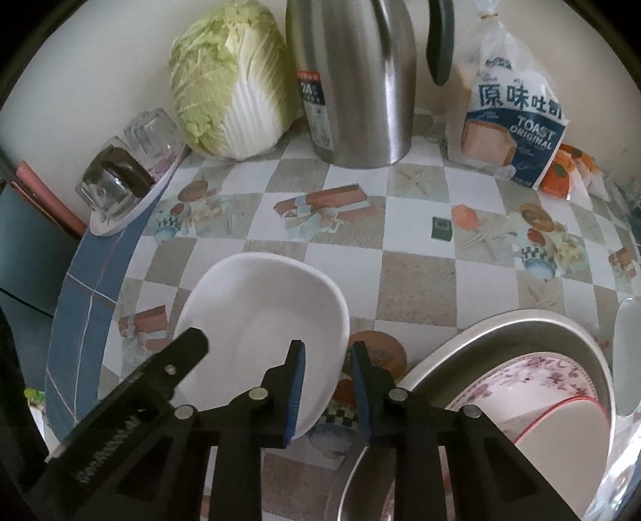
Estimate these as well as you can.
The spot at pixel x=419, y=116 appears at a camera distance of 0.28 m.
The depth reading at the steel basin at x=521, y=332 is 0.11 m.
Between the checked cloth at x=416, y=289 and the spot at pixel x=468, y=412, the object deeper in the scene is the checked cloth at x=416, y=289.
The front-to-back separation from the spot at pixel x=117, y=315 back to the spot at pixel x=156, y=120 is 0.05 m.
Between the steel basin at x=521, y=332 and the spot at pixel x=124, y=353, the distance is 0.37 m.
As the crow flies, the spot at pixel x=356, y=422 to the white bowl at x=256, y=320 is 0.12 m.
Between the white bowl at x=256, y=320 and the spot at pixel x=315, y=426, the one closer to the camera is the spot at pixel x=315, y=426.
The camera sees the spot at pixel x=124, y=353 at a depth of 0.21 m.
